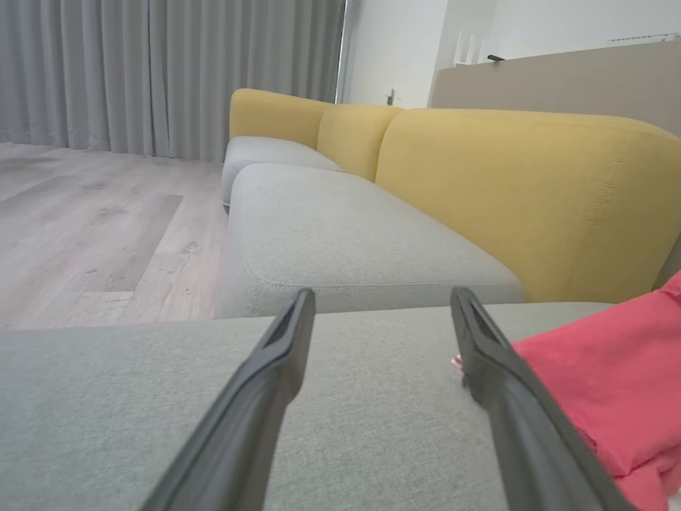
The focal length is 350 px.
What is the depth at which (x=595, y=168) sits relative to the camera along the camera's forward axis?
0.591m

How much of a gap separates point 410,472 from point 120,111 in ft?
11.972

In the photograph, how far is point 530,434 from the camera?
57 millimetres

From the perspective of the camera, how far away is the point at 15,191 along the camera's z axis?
178.7 centimetres

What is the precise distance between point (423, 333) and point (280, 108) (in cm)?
253.3

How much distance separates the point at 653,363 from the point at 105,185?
2493 millimetres

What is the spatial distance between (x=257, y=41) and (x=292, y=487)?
359.1cm

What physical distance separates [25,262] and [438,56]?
1.847 metres

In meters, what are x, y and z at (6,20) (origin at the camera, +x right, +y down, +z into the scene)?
(-2.426, -1.708, 2.655)

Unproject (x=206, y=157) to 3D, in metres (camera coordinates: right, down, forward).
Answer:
(-1.217, -0.896, 3.338)

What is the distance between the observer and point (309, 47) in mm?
3220

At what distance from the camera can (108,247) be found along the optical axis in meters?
1.334

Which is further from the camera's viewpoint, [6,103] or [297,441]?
[6,103]

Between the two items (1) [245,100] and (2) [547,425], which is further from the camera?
(1) [245,100]

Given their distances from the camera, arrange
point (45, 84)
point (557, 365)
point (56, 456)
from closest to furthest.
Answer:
point (56, 456)
point (557, 365)
point (45, 84)

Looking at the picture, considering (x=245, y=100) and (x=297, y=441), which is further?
(x=245, y=100)

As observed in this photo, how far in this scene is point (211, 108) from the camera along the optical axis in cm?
321.2

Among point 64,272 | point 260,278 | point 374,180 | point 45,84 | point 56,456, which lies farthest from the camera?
point 45,84

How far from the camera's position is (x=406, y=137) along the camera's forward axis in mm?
1326

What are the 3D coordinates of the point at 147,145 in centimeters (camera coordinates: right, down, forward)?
(-165.7, -94.4, 318.5)

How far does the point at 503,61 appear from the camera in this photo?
1.251 m

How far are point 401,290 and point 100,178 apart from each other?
2.348m

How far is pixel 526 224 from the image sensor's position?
0.722m
